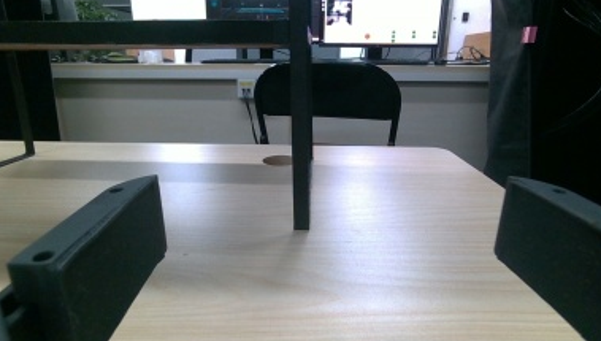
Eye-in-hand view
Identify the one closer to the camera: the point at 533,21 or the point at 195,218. the point at 195,218
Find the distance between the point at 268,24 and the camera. ~23.3 centimeters
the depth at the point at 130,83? ~153.4 centimeters
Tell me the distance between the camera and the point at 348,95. ~100.1 centimeters
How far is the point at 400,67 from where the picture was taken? ~144.1 centimeters
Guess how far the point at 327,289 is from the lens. ~21.0 centimeters
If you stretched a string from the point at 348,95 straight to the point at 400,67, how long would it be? ~56.5 centimeters
